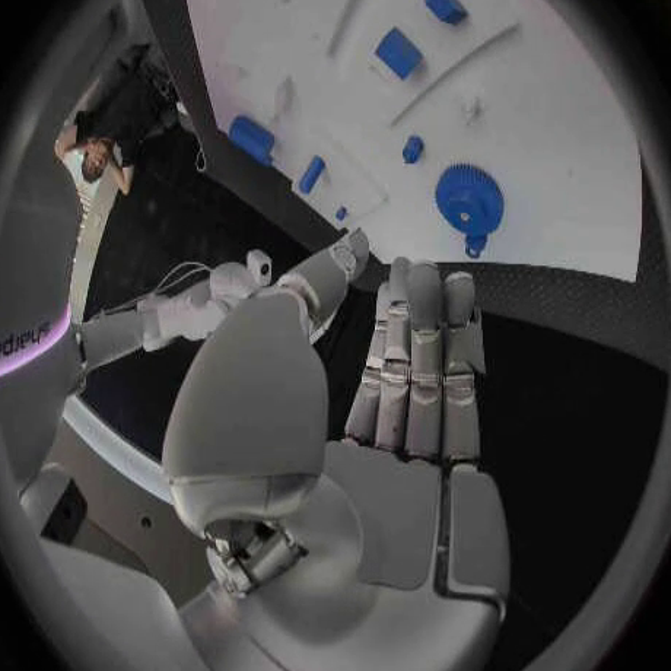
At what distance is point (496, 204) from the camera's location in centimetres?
11.1

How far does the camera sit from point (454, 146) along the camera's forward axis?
0.109 metres

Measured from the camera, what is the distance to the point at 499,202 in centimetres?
10.9

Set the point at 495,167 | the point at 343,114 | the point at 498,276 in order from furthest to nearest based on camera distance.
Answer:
the point at 498,276 > the point at 343,114 > the point at 495,167

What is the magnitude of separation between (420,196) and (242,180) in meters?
0.481

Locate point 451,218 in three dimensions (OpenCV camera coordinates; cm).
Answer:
(10.7, -8.7, 15.5)

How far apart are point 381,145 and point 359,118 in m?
0.028

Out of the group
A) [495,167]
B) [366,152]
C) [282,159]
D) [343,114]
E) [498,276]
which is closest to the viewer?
[495,167]

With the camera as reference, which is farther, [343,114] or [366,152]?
[366,152]

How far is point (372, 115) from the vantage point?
12.4 cm

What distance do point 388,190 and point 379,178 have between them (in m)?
0.016

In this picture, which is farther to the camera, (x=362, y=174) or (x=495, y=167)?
(x=362, y=174)

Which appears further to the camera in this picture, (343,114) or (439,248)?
(439,248)

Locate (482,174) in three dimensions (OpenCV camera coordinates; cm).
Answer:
(11.1, -9.7, 10.8)

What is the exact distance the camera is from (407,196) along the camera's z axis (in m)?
0.192

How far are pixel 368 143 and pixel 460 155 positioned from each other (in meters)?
0.086

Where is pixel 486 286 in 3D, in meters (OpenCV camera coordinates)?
(0.214, -0.055, 0.233)

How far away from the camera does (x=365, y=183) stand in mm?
202

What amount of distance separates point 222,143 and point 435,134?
1.404 feet

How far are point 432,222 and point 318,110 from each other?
157mm

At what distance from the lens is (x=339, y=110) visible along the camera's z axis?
0.135 meters

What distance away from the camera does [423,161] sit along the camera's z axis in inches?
5.48

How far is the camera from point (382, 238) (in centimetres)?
30.7
